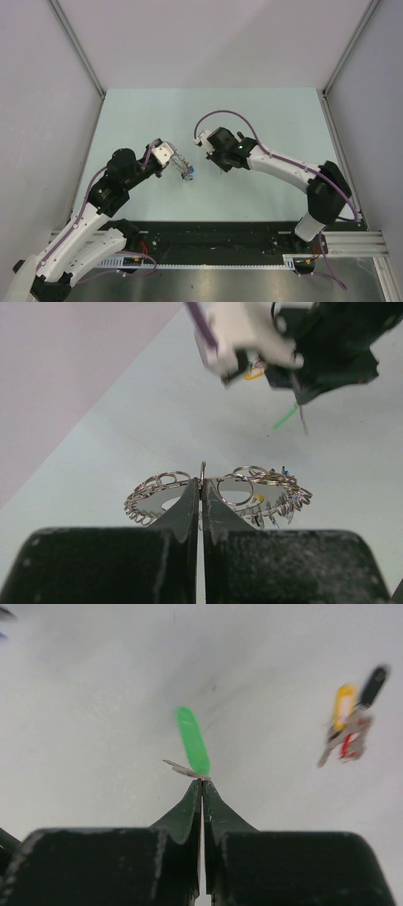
greater camera distance (the spot at (x=270, y=624), the spot at (x=263, y=750)) = spot at (x=263, y=750)
distance camera to the green key at (x=193, y=745) (mm) = 251
distance from camera to the spot at (x=390, y=748) (mm) = 304
depth at the spot at (x=44, y=678) (mm) = 206
